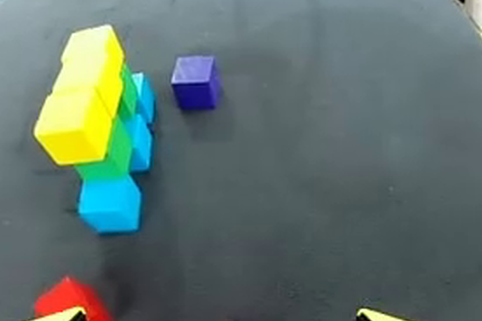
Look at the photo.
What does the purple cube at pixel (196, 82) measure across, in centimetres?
3.6 centimetres
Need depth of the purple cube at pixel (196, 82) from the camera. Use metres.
0.266 metres
